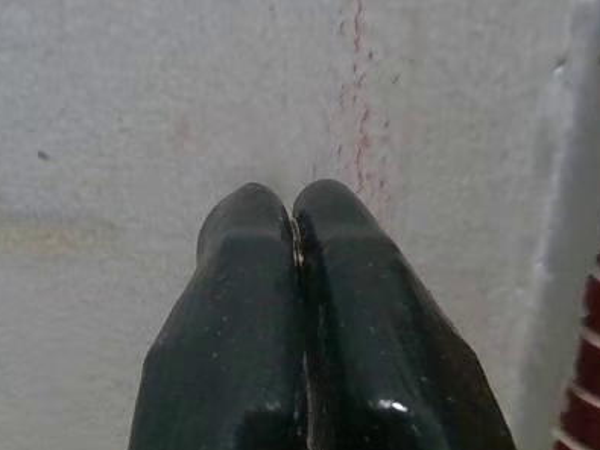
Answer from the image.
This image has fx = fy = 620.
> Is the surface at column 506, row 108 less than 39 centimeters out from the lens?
Yes.
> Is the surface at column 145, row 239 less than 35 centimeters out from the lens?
Yes.
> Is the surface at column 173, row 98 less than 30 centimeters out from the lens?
Yes.
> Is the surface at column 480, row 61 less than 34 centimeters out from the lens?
Yes.
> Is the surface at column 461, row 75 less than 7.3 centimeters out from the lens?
No.
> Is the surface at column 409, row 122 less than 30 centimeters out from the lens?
Yes.
